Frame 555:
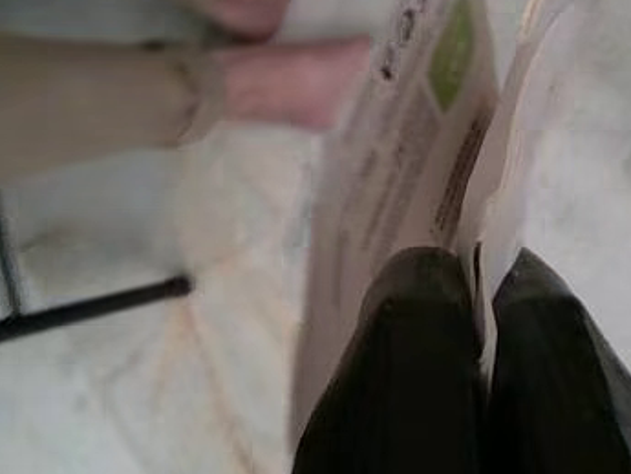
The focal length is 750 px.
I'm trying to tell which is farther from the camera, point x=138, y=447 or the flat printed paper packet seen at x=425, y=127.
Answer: I think point x=138, y=447.
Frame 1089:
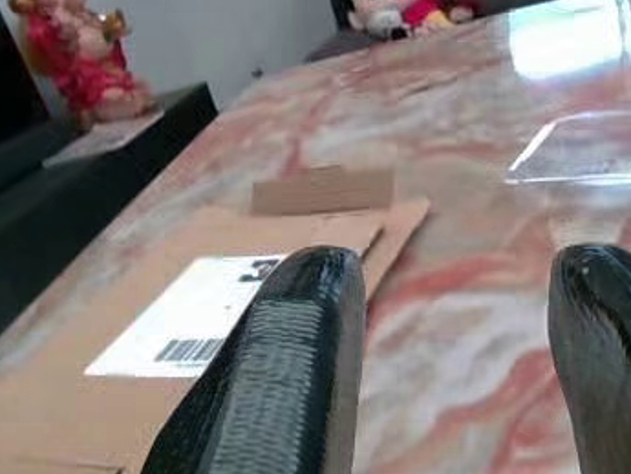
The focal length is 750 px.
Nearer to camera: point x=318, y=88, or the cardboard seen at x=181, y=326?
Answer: The cardboard seen at x=181, y=326 is nearer.
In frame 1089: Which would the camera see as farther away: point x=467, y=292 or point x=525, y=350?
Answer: Point x=467, y=292, it's more distant.
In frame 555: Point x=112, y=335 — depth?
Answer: Approximately 90.7 cm.
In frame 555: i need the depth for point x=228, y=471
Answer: Maybe 84.4 cm.
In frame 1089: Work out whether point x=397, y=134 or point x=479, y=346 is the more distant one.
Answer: Point x=397, y=134.
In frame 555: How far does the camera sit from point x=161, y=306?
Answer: 86.7 cm, roughly.
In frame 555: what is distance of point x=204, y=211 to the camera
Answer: Somewhere near 82.7 cm.
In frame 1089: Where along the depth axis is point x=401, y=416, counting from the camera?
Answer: Its depth is about 27.5 cm.
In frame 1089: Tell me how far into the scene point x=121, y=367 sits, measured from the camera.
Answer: Point x=121, y=367 sits about 35.0 cm away.
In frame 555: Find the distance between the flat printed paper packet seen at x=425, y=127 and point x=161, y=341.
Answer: Estimated: 78.3 cm.
